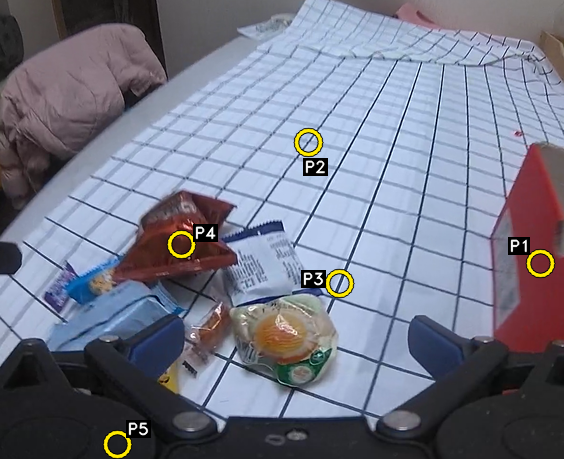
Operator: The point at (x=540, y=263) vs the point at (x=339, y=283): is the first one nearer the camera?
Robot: yep
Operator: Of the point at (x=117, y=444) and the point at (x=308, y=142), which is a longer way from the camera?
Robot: the point at (x=308, y=142)
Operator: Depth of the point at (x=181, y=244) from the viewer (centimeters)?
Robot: 23.8 cm
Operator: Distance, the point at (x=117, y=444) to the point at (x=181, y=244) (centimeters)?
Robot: 19.7 cm
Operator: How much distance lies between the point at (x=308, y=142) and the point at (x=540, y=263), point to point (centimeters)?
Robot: 29.2 cm
